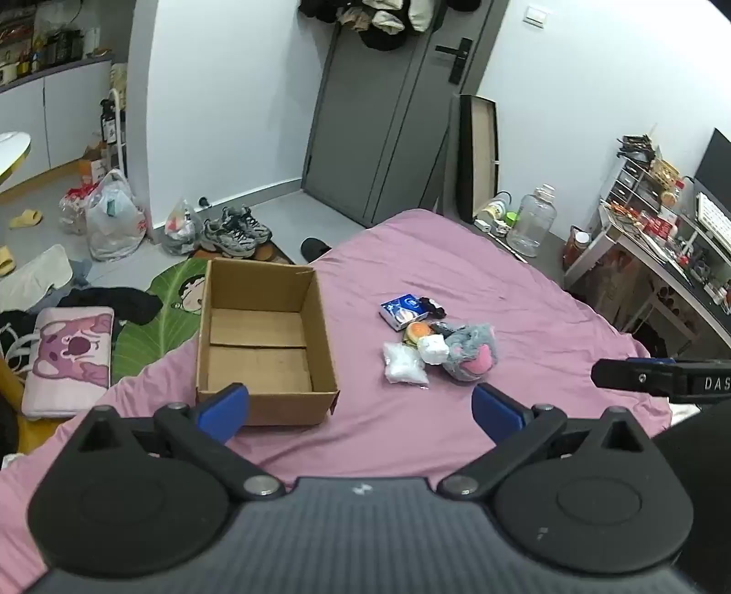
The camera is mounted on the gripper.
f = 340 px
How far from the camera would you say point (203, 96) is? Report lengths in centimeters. 103.9 cm
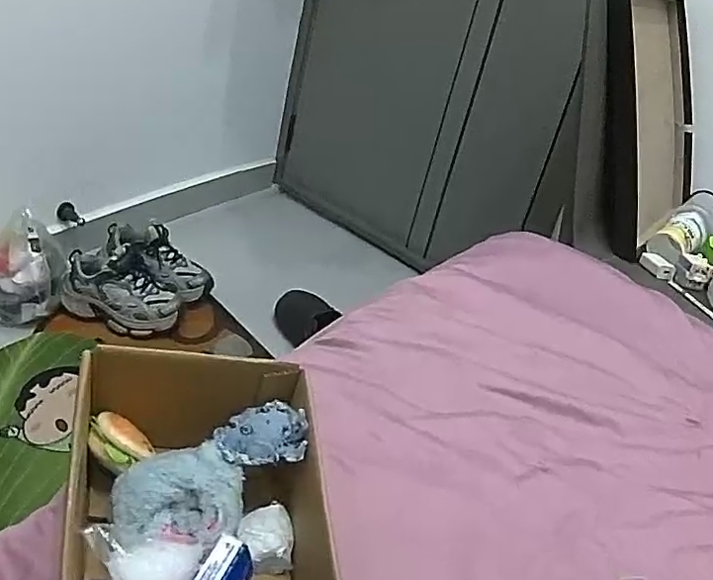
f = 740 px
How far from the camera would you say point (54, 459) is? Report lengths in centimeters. 107.4 cm
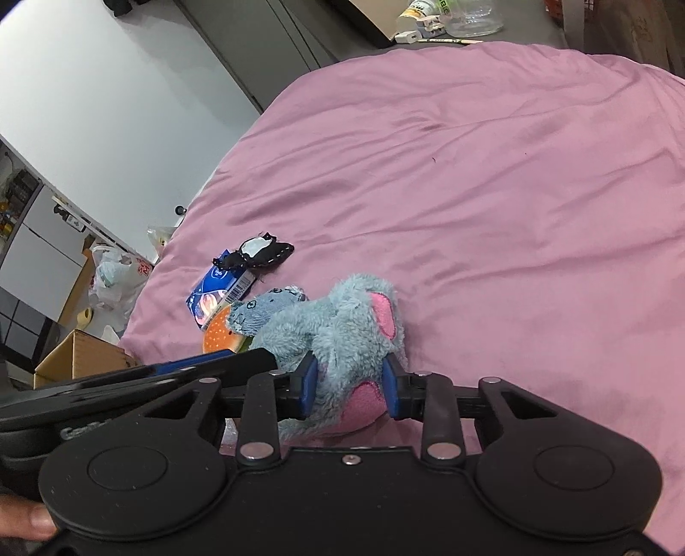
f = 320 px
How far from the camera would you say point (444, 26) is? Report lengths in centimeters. 44.9 cm
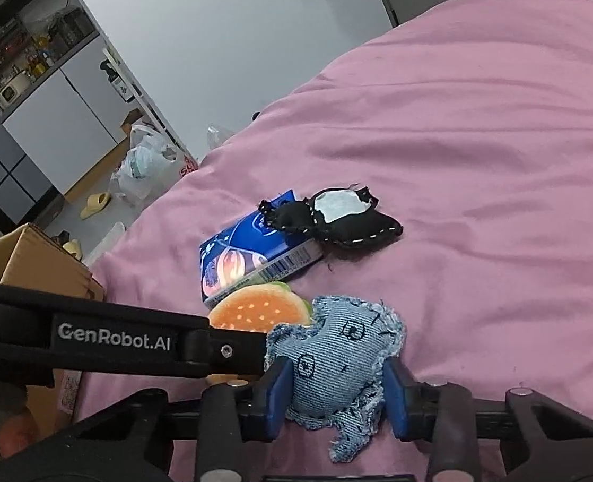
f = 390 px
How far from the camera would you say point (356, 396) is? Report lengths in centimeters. 13.1 cm
